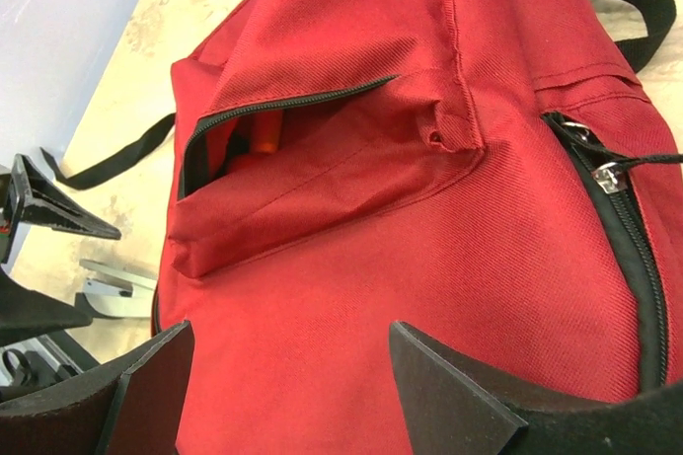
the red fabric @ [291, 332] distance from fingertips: 11.6 centimetres.
